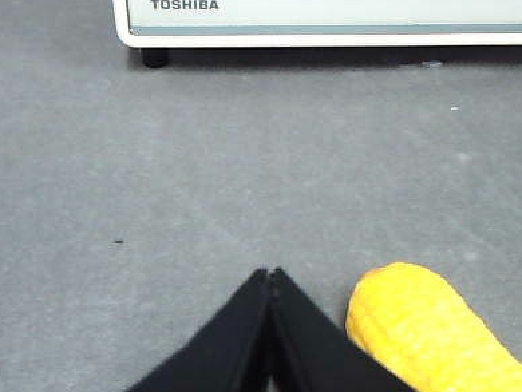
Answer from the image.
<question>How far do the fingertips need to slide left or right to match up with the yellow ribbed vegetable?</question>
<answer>It comes to 4.8 centimetres to the right.</answer>
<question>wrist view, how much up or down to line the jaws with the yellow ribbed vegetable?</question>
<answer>Move 5.0 centimetres down.</answer>
